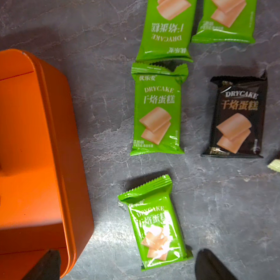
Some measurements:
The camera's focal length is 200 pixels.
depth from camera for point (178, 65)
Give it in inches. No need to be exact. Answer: 8 inches
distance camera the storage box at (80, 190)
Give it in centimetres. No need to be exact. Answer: 20 centimetres
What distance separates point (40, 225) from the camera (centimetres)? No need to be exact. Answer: 22 centimetres
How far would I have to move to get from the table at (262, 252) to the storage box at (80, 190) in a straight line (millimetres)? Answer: 189 millimetres
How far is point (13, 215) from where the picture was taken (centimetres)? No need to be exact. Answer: 22 centimetres
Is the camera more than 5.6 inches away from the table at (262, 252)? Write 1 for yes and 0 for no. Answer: 1
